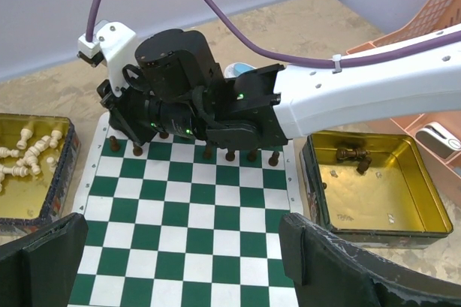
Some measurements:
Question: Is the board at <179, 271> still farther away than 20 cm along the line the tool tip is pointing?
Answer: no

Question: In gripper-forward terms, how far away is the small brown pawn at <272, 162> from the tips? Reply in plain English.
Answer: Around 27.3 cm to go.

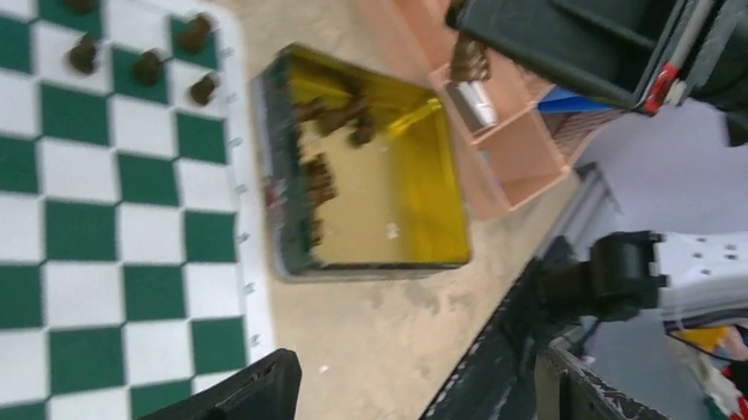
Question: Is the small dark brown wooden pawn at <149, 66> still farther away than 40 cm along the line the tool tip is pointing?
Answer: no

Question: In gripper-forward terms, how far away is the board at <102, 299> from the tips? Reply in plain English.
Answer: Around 10.8 cm to go.

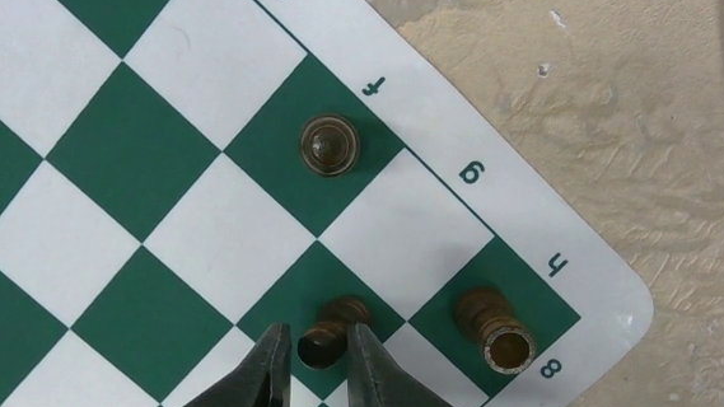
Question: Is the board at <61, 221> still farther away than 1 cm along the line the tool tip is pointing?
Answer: yes

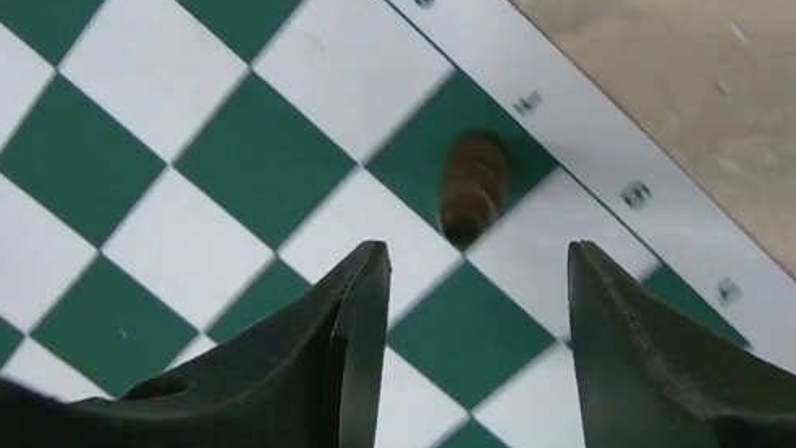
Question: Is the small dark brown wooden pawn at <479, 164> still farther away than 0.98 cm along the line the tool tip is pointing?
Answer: yes

